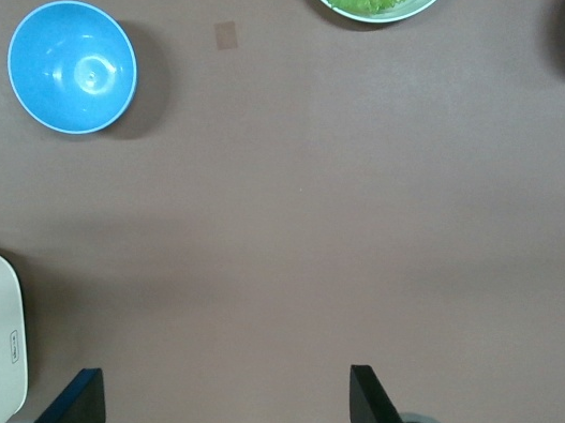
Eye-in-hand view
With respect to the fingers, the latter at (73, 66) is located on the left.
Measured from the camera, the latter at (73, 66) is 481 millimetres away.
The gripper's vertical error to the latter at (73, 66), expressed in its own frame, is 210 millimetres up.
